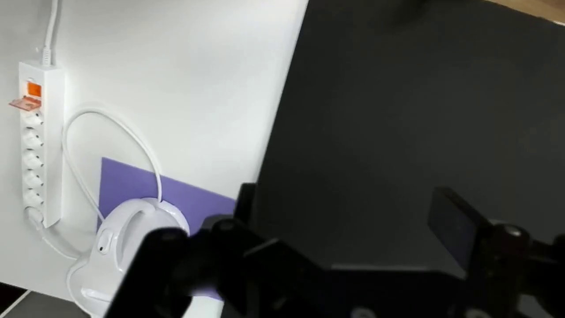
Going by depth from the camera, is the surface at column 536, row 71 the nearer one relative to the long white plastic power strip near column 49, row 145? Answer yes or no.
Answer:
Yes.
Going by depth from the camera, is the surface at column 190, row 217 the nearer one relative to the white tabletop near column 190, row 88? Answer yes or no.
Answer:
No.
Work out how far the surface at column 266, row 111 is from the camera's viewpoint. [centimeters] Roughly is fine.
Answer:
55
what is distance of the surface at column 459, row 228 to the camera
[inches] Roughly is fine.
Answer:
5
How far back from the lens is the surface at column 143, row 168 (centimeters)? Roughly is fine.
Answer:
62
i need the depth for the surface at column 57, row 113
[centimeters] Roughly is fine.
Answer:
58
